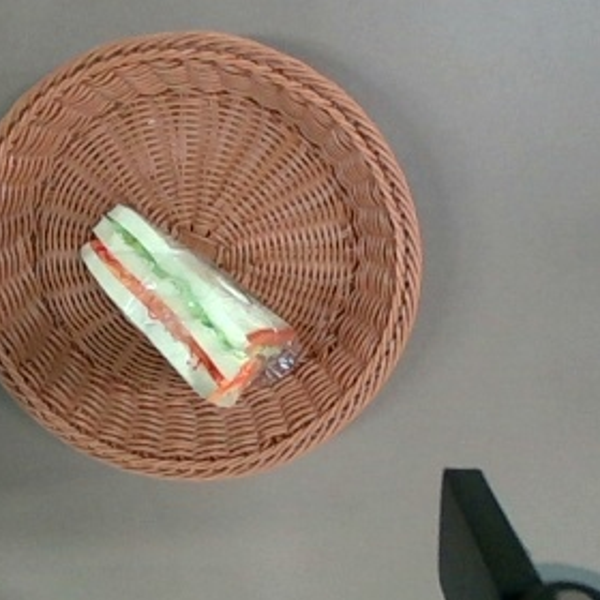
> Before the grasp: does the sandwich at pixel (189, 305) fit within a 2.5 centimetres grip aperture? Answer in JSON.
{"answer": false}
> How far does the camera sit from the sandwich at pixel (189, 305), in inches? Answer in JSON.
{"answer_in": 19.3}
